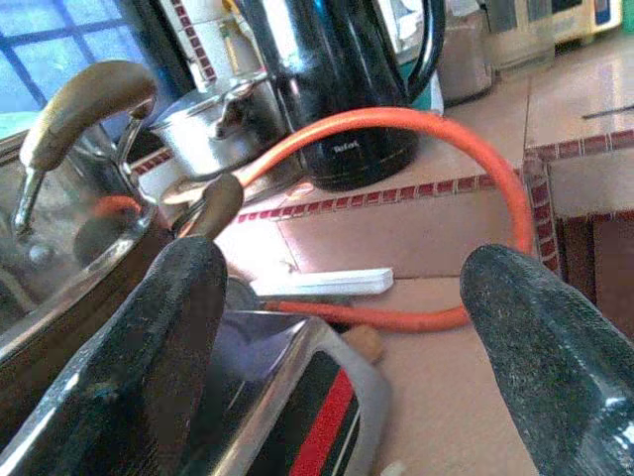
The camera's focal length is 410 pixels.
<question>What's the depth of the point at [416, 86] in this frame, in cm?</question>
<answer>45.9 cm</answer>
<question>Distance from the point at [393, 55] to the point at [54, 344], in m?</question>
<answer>0.433 m</answer>
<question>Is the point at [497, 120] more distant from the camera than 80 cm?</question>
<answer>No</answer>
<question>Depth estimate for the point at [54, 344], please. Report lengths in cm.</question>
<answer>17.2 cm</answer>
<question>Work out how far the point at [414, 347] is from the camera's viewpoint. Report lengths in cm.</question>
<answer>36.3 cm</answer>
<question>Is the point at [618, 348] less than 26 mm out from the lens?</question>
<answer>No</answer>
